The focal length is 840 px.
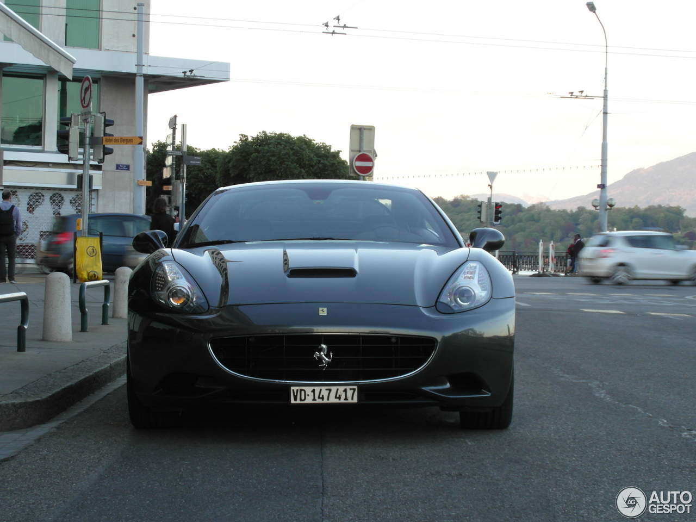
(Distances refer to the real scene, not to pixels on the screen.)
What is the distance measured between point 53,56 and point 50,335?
2.67m

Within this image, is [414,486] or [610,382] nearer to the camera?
[414,486]

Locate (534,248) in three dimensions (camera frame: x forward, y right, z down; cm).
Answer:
(4025, 891, -58)

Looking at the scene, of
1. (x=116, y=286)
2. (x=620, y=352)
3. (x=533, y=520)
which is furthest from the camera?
(x=116, y=286)

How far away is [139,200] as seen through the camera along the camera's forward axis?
1070 inches

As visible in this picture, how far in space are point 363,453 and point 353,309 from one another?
670mm

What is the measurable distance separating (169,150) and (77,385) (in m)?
21.4

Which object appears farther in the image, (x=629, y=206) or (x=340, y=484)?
(x=629, y=206)

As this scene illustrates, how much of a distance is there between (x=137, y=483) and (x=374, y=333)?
1.22 m

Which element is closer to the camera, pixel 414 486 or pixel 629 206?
pixel 414 486

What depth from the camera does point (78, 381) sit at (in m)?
5.38

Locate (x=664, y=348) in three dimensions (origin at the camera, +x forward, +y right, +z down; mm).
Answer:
(8391, 3144, 873)

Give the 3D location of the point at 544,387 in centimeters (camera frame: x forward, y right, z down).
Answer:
(591, 138, 89)

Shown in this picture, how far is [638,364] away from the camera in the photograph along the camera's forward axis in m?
7.23

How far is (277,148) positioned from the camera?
6650 cm

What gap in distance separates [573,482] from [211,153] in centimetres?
7320

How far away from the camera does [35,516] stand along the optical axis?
301cm

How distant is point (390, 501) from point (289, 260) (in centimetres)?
151

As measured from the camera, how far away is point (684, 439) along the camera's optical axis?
431 centimetres

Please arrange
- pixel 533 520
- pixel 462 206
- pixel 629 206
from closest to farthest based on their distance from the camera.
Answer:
pixel 533 520 → pixel 462 206 → pixel 629 206

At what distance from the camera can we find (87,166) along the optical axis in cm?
1312

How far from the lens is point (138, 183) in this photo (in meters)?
26.2

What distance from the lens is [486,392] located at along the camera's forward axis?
13.4 ft
